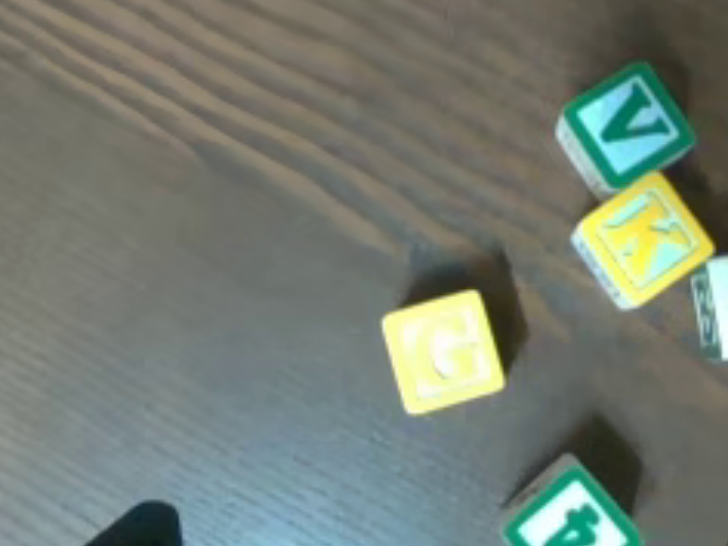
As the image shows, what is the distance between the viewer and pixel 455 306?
0.293 m

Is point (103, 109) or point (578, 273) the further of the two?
point (103, 109)

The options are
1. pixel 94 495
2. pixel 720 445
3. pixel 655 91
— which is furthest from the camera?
pixel 94 495

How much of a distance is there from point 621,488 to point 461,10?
16.4 centimetres

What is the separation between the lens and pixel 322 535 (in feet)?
1.064

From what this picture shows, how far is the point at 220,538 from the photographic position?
1.077 ft

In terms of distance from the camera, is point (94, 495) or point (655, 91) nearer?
point (655, 91)

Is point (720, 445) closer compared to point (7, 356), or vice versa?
point (720, 445)

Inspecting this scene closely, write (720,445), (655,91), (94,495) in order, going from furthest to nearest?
(94,495)
(720,445)
(655,91)

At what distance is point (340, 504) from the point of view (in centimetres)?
32.4

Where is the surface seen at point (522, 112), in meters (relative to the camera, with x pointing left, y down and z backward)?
(-0.053, -0.053, -0.325)

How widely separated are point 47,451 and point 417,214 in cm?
14.2

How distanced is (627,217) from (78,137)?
0.184 meters

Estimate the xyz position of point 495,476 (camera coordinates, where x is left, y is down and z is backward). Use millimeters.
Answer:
(-42, 64, -319)

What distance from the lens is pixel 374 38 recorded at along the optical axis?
334 mm

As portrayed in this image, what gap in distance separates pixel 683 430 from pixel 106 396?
0.185 metres

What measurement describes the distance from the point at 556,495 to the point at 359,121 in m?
0.135

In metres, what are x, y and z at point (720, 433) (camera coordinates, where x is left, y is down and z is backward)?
(-0.112, 0.050, -0.311)

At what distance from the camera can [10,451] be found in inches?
13.35

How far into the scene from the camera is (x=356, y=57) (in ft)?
1.096

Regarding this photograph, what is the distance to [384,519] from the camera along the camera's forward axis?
322 millimetres

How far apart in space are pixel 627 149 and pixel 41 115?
0.195 meters

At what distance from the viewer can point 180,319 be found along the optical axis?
335 mm
